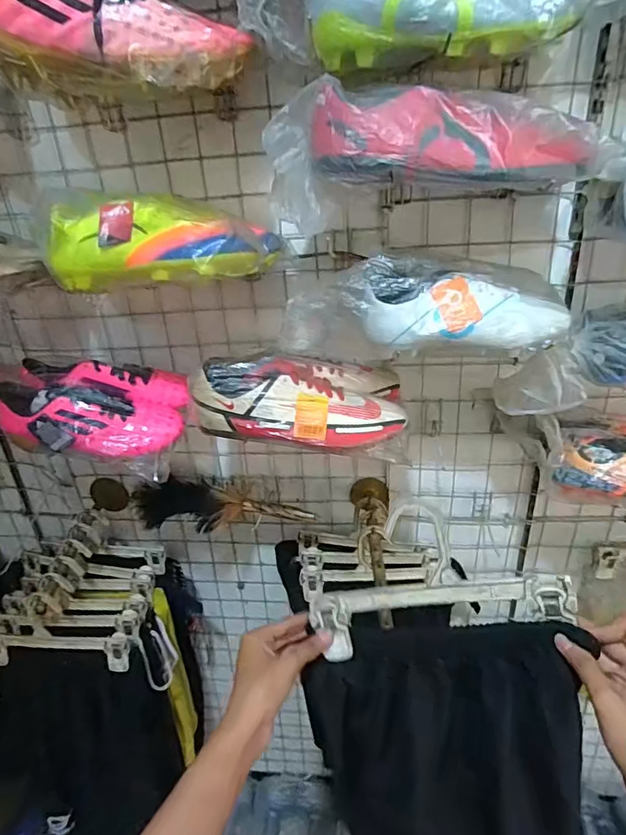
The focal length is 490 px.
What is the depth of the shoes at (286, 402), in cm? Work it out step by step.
Edge pixels: (190, 389), (407, 416)
Physical size parallel to the image plane ≈ 29.3 cm
Apparent size = √((407 − 190)² + (416 − 389)²) = 219 px
Depth = focal length × physical size / apparent size = 490 × 29.3 / 219 = 65.6 cm
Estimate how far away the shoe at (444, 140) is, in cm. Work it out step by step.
Edge pixels: (267, 124), (625, 155)
Physical size parallel to the image plane ≈ 36.0 cm
Apparent size = √((625 − 267)² + (155 − 124)²) = 359 px
Depth = focal length × physical size / apparent size = 490 × 36.0 / 359 = 49.1 cm
